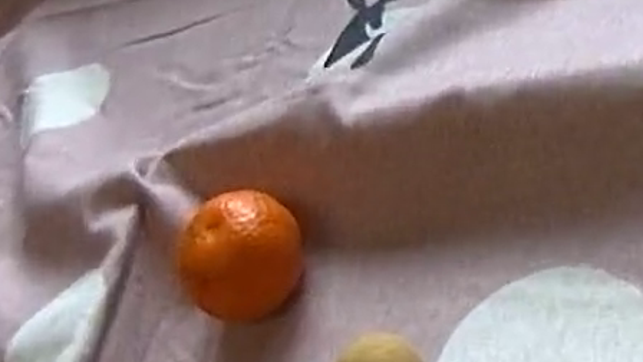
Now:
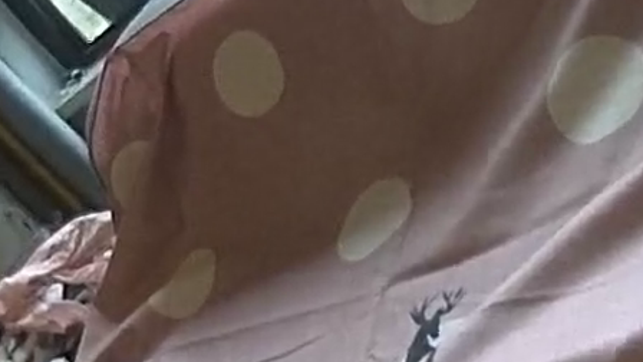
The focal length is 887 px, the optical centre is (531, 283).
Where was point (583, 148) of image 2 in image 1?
out of view
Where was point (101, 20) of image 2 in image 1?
out of view
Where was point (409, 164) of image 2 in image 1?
out of view
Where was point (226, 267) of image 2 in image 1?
out of view
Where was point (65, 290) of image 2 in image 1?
out of view
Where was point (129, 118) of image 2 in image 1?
out of view
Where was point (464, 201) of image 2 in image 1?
out of view
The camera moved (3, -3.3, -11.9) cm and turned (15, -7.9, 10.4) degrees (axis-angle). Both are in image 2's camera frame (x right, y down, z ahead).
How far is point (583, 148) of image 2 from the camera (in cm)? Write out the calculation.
Same point in image 1: out of view, so can't triangulate
Depth by eye: about 52.4 cm
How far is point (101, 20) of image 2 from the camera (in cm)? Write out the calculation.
Same point in image 1: out of view, so can't triangulate
Depth by eye: about 139.5 cm
